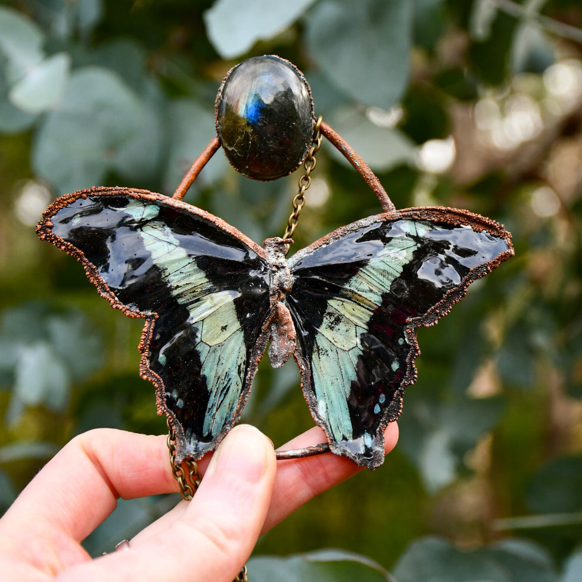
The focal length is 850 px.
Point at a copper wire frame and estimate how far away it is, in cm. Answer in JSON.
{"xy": [367, 178], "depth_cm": 19.6}
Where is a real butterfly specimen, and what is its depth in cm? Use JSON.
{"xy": [266, 288], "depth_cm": 18.7}
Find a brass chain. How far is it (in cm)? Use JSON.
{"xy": [190, 482], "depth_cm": 19.7}
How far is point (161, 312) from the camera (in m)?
0.18
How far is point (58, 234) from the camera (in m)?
0.18
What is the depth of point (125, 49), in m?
0.25
